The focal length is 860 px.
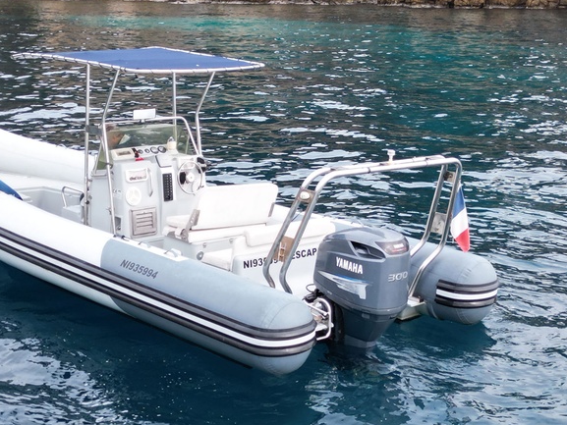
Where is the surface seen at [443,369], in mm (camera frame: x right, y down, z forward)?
(1261, 1241, 6931)

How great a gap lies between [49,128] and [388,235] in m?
9.98

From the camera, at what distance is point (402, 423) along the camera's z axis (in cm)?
615

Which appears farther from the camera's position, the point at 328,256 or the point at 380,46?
the point at 380,46

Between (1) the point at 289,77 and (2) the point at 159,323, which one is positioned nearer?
(2) the point at 159,323

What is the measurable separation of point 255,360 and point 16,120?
427 inches

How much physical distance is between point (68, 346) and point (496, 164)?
324 inches

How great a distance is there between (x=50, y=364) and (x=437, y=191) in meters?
3.39

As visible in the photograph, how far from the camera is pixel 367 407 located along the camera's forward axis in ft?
20.8

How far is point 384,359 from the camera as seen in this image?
7.03 m

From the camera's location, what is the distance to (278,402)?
638 cm

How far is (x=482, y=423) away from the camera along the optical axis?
6.17 meters

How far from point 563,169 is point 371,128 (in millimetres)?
3824

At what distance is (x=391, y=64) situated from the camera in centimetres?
2387

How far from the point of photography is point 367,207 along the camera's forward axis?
36.4ft

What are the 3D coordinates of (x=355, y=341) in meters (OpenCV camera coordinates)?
(0.55, 1.00, 6.76)

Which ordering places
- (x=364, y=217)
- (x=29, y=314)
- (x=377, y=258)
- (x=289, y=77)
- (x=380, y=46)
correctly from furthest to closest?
(x=380, y=46) > (x=289, y=77) > (x=364, y=217) > (x=29, y=314) > (x=377, y=258)

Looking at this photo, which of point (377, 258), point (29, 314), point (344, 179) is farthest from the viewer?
point (344, 179)

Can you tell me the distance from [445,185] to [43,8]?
30622 mm

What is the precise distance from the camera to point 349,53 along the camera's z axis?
84.8ft

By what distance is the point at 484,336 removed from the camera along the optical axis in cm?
756

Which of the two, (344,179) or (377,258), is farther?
(344,179)

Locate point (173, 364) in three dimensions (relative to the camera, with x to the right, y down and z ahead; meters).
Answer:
(-0.88, 1.22, 6.90)
